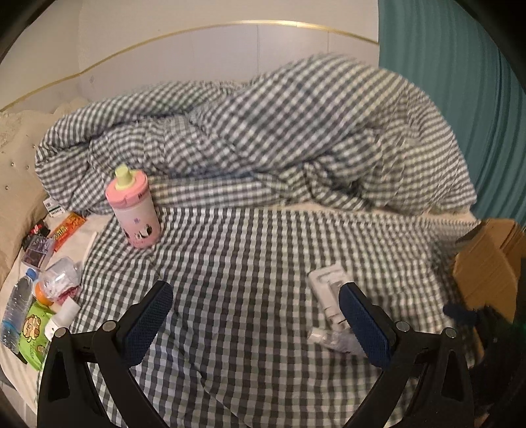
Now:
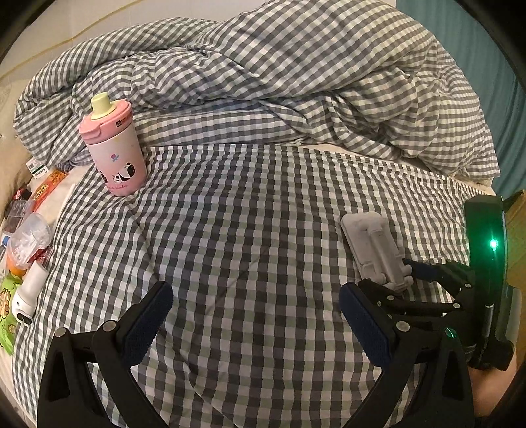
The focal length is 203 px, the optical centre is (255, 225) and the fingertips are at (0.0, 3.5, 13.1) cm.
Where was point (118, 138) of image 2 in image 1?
[139, 207]
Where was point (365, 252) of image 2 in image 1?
[326, 298]
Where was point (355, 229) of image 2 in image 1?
[319, 281]
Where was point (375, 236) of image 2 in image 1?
[335, 284]
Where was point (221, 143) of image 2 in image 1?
[220, 208]
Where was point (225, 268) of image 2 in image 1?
[225, 308]
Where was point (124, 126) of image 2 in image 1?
[143, 197]
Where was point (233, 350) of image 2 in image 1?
[231, 362]
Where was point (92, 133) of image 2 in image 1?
[120, 203]
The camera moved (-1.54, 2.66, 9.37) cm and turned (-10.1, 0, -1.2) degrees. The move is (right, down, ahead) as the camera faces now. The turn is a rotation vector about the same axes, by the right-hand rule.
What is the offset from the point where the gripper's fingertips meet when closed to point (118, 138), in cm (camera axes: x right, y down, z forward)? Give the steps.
Same point in image 1: (139, 207)
Lens distortion: too large to triangulate
Depth by eye ~ 21.1 cm
Right of the camera ~ -18.6 cm
Down from the camera ~ -11.9 cm
Offset = (right, down, depth) - fingertips = (-18.6, -11.9, 21.1) - (0.0, 3.5, 13.1) = (-18.6, -15.4, 8.0) cm
Is that point where the fingertips would close? no
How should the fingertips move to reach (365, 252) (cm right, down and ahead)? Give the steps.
Same point in image 1: (326, 298)
Lens distortion: too large to triangulate
Depth by eye ~ 19.6 cm
Right of the camera ~ 12.0 cm
Down from the camera ~ 2.9 cm
Offset = (right, down, depth) - fingertips = (12.0, 2.9, 19.6) - (0.0, 3.5, 13.1) = (12.0, -0.6, 6.5) cm
Is that point where the fingertips would close? no
